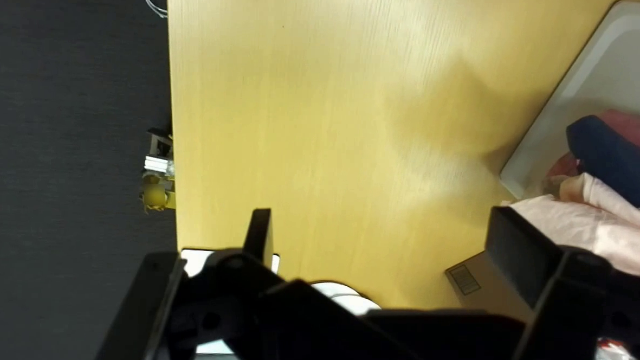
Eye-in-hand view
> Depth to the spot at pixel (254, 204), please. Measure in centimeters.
76 cm
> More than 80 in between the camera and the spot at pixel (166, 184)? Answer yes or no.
no
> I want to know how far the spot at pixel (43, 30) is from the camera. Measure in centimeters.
130 cm
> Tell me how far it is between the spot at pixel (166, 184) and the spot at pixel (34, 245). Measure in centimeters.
68 cm
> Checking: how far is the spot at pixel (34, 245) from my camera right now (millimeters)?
1623 mm
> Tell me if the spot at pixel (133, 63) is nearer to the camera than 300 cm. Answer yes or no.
yes
